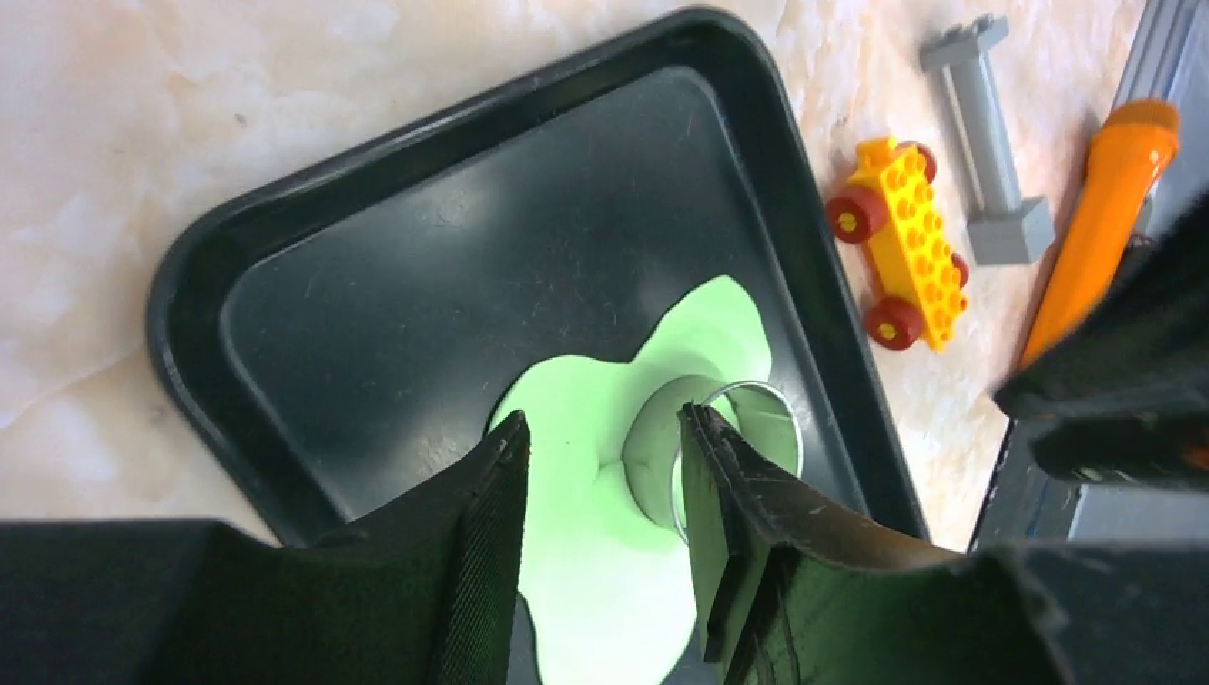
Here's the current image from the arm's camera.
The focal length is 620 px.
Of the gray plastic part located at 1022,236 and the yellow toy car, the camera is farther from the gray plastic part.
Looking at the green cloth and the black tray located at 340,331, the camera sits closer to the black tray.
